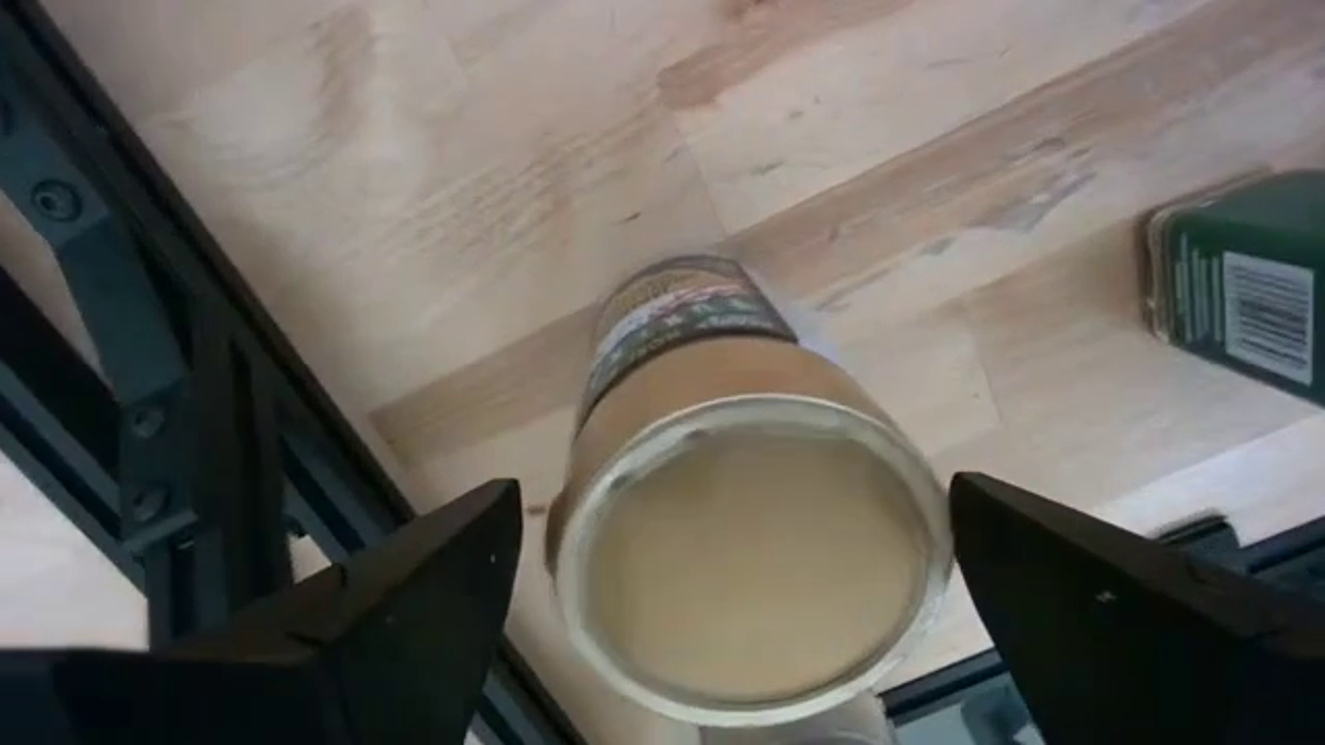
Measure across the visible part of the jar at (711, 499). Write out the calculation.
True span ≈ 6.0 cm
Opposite edges: (569, 465), (953, 558)
Span in pixels = sqrt((953 - 569)^2 + (558 - 465)^2) = 395 px
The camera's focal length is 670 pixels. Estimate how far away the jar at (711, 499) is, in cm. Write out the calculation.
Depth = focal length * true span / span in pixels = 670 * 6.0 / 395 = 10.2 cm
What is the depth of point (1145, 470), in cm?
23.1
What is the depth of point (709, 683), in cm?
10.4
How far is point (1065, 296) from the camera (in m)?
0.204
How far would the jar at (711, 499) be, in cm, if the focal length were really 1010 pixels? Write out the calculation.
Depth = focal length * true span / span in pixels = 1010 * 6.0 / 395 = 15.3 cm
